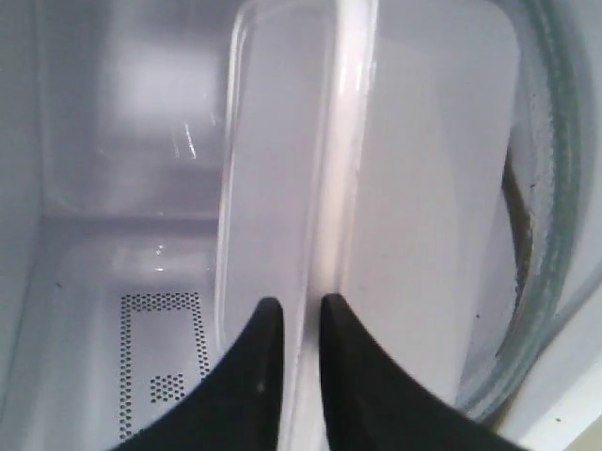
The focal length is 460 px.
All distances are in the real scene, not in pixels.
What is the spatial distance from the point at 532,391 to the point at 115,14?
0.327 meters

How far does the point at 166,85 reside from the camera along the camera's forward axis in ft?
1.154

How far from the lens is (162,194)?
1.266ft

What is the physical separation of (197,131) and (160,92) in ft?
0.129

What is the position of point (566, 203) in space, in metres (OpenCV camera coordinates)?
(0.083, -0.001, 0.145)

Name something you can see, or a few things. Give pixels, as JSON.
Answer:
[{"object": "lid", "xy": [334, 141]}]

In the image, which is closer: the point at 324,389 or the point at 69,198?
the point at 324,389

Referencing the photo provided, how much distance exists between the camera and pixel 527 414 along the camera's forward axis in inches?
6.06

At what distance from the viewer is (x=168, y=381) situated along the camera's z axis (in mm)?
297

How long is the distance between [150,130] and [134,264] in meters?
0.107

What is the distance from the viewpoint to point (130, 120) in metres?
0.360

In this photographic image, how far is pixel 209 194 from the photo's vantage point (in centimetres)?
39.2

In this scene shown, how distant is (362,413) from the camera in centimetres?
6.8

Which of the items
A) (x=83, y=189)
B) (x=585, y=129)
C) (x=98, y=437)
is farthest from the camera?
(x=83, y=189)

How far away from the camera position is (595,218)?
138mm

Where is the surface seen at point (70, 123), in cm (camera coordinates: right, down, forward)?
(-17.3, -6.2, 35.2)

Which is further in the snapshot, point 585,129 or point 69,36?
point 69,36

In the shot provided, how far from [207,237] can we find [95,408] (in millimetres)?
155
